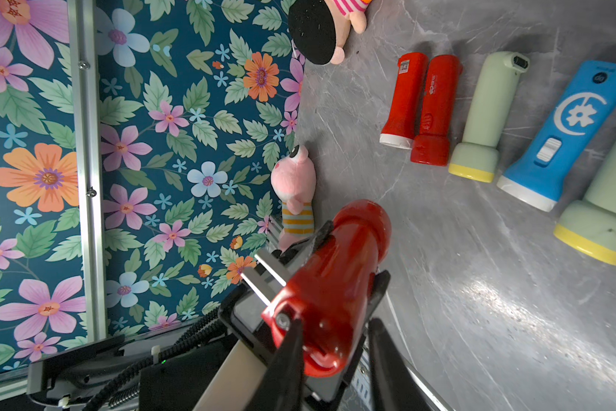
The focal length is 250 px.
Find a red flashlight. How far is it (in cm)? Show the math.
Position in the image: (431, 147)
Endpoints: (422, 107), (452, 111)
Size in pixels = sqrt((452 - 422)^2 + (111 - 107)^2) = 30 px
Real size: about 3.4 cm
Distance = focal length * real size / size in pixels = 250 * 3.4 / 30 = 28.3 cm
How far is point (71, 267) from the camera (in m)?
0.487
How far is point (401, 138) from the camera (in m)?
0.328
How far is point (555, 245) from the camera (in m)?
0.239
